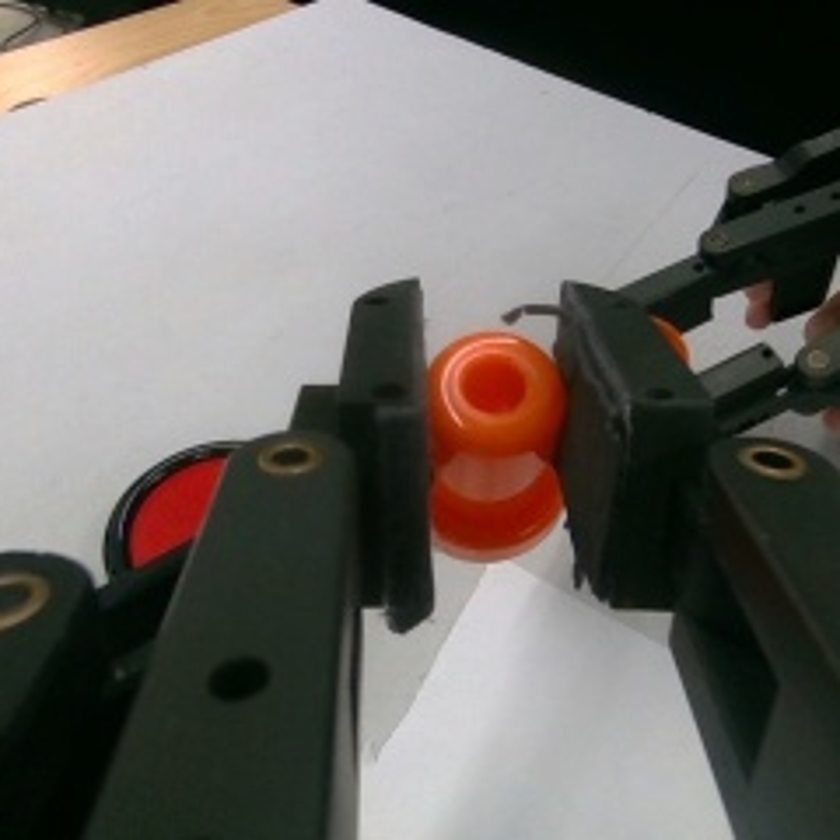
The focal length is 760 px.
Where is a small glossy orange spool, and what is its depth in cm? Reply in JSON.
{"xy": [495, 393], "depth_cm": 10.6}
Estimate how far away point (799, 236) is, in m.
0.204
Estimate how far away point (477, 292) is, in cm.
33.4
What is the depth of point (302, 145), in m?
0.398
